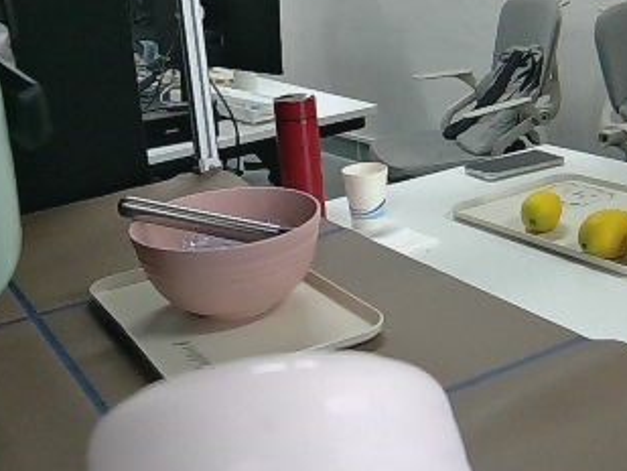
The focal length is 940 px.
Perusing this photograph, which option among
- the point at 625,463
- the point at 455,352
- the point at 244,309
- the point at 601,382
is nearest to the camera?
the point at 625,463

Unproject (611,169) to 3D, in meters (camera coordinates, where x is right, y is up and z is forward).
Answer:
(0.512, 0.115, 1.665)

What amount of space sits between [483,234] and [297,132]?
315mm

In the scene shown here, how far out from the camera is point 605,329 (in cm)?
109.3

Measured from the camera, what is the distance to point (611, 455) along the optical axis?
0.682m

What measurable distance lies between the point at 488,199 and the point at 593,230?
0.293 meters

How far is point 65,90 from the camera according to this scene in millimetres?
1410

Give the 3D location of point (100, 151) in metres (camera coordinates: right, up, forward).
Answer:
(-0.338, 0.133, 1.462)

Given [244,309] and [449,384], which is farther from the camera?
[244,309]

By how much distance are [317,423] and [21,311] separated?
3.163 ft

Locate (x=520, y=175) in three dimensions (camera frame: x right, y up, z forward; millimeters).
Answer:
(361, 106, 1681)

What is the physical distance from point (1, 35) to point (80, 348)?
0.614 m

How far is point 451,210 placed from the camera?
154.4cm

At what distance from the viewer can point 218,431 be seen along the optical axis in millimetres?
120

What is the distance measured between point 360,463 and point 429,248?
50.27 inches

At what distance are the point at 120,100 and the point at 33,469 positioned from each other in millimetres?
848

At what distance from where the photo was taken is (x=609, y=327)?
3.602ft

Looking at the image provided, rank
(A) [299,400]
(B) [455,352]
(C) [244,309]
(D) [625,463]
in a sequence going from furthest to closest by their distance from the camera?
(C) [244,309] → (B) [455,352] → (D) [625,463] → (A) [299,400]

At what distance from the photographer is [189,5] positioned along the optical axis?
1.470m

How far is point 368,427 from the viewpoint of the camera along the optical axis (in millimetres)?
121

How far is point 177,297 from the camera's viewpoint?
914mm

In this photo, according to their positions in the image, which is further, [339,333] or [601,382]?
[339,333]

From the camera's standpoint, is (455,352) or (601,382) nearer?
(601,382)
